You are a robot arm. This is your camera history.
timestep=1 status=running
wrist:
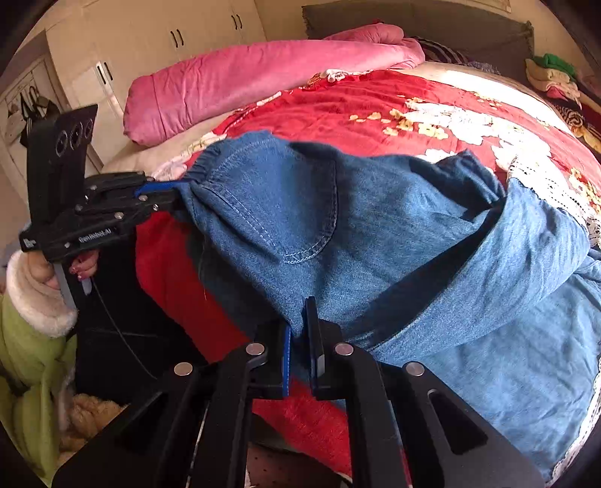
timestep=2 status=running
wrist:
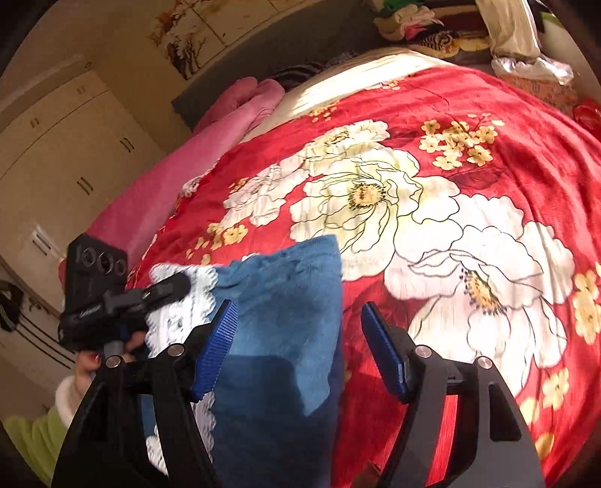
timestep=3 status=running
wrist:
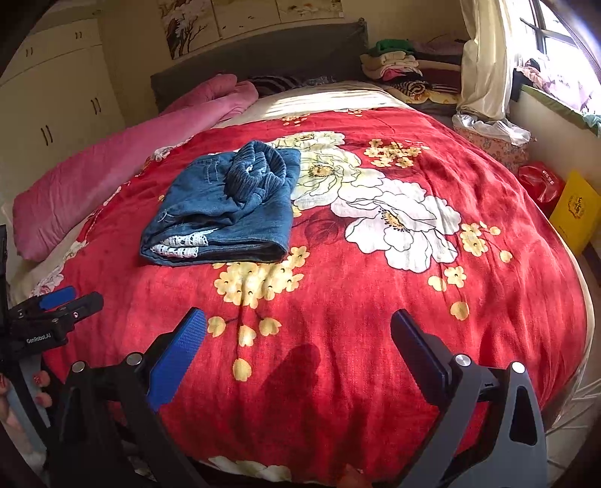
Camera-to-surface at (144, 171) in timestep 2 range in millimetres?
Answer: 2272
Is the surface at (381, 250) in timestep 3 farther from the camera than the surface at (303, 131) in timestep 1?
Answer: no
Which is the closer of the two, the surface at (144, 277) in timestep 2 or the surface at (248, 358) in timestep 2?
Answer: surface at (248, 358) in timestep 2
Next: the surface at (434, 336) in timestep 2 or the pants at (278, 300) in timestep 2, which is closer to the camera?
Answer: surface at (434, 336) in timestep 2
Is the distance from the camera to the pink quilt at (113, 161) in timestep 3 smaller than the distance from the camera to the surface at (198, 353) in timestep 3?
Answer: no
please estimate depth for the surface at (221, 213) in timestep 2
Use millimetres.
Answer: 371
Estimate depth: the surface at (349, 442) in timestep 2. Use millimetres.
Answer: 96
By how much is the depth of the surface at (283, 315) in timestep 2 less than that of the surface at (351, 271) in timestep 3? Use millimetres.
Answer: 43
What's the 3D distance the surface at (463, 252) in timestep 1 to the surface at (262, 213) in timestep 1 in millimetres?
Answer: 123
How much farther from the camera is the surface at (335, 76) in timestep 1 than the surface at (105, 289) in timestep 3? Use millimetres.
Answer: 283
